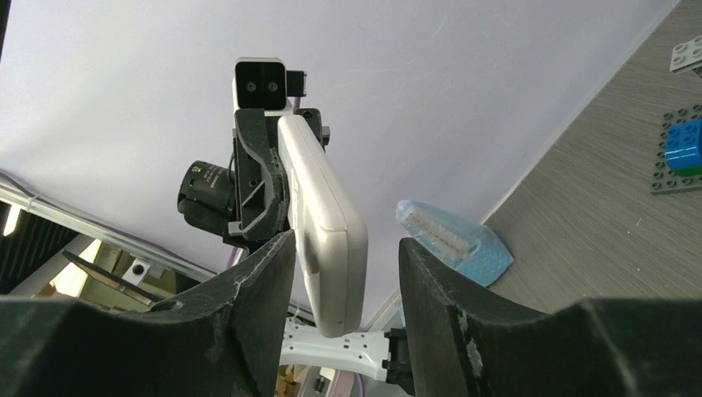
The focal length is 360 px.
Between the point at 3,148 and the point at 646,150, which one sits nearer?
the point at 646,150

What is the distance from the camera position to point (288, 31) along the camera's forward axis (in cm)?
63.2

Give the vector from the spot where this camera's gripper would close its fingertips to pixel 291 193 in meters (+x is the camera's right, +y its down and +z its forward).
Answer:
(-0.028, -0.020, 0.034)

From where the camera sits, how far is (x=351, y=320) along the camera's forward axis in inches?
5.27

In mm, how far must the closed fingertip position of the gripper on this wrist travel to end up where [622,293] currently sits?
465

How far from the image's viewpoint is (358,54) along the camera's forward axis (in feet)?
2.156

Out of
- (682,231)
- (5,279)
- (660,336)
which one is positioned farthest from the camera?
(5,279)

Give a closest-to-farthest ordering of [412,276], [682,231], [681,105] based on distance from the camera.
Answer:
[412,276], [682,231], [681,105]

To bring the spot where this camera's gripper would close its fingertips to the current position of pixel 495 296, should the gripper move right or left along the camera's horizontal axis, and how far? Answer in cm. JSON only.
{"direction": "right", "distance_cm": 3.6}

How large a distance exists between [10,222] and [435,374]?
414.1 cm

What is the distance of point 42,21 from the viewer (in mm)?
600

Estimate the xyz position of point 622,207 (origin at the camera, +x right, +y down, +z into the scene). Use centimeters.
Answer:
(38.1, 1.0, 50.1)

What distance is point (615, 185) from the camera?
1.723 ft

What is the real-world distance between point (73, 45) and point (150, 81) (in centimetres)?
13.1

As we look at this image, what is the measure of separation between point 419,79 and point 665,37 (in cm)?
39.4

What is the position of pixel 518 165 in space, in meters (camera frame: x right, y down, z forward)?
(0.349, -0.074, 0.753)

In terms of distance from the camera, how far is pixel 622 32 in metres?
0.666

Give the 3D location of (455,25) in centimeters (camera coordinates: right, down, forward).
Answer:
(18.6, -31.6, 64.4)

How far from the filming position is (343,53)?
2.148 ft

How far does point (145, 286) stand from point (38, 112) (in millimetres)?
401

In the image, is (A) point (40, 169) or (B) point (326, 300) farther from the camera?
(A) point (40, 169)

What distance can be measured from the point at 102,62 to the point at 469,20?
0.665 meters

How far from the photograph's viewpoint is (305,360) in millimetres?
556

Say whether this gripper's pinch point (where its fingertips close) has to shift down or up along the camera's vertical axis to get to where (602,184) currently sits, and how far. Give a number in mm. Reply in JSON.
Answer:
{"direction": "up", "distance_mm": 40}

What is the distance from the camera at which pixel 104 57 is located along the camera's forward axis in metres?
0.631

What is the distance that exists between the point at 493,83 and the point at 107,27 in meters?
0.707

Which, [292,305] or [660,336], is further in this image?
[292,305]
